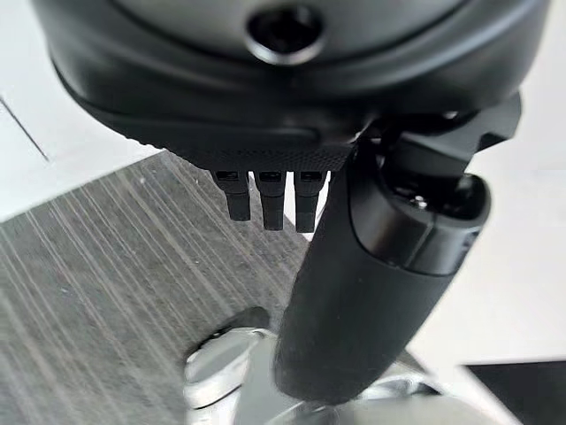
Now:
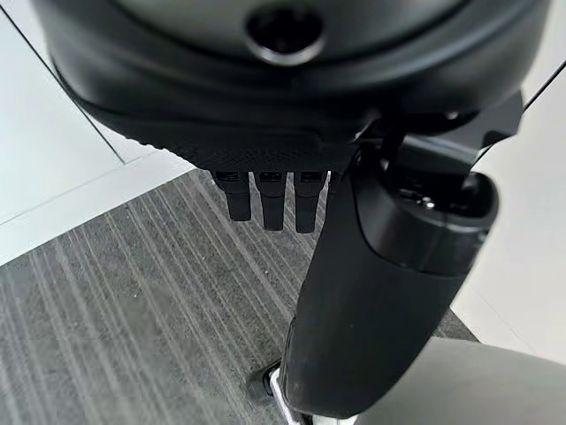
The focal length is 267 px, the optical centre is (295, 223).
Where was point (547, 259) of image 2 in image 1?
hidden
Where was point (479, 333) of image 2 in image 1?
hidden
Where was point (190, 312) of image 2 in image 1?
[123, 302]
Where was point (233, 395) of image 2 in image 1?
[171, 370]
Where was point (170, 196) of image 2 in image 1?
[96, 194]
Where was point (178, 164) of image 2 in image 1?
[104, 162]
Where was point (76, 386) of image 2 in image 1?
[8, 379]
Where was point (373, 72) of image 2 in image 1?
on the gripper
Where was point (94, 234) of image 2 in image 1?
[15, 233]
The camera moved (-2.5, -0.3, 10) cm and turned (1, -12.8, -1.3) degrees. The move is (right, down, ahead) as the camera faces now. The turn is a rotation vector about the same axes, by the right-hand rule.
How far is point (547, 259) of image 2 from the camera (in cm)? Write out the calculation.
Same point in image 1: hidden, so can't triangulate
Estimated depth ≈ 32.8 cm
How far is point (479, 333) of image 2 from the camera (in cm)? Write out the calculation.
Same point in image 1: hidden, so can't triangulate
Estimated depth ≈ 52.2 cm
